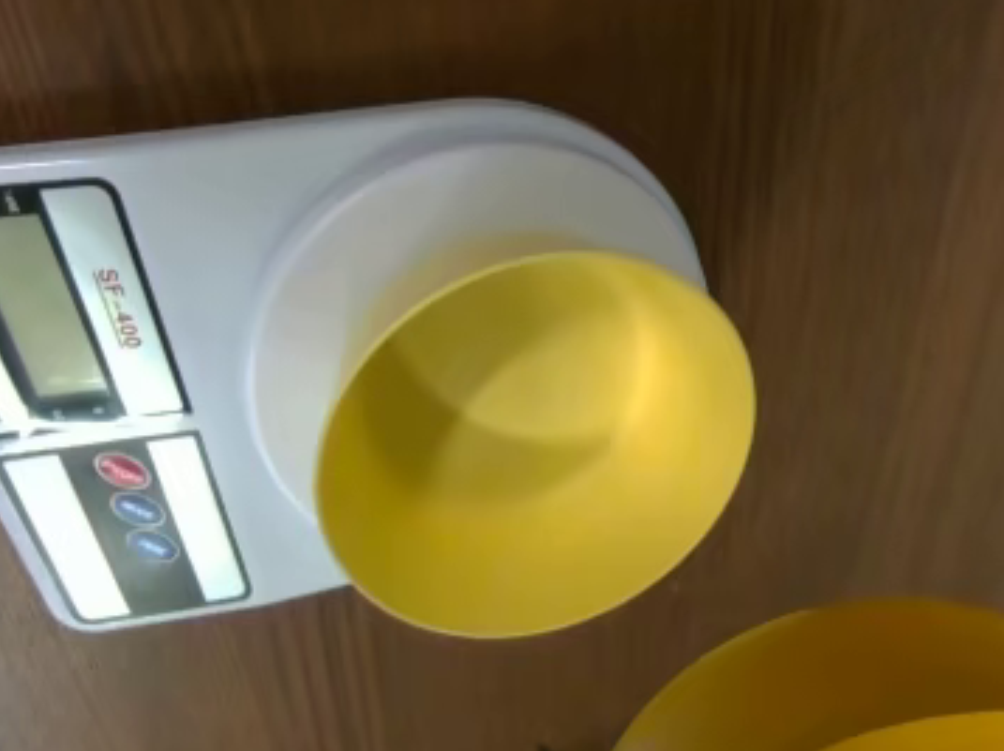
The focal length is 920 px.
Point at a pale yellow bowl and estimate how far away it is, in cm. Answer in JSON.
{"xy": [538, 434], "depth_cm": 28.7}
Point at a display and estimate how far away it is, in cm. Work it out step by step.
Position in the image: (7, 243)
Edges: (4, 319), (69, 292)
Size in pixels = √((69 - 4)² + (319 - 292)²) = 70 px
True size ≈ 1.8 cm
Distance from the camera = focal length · true size / size in pixels = 920 · 1.8 / 70 = 23.7 cm
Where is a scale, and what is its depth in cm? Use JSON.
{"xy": [144, 288], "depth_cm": 23.8}
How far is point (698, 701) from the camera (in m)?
0.08
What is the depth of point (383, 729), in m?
0.40
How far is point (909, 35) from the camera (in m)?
0.30
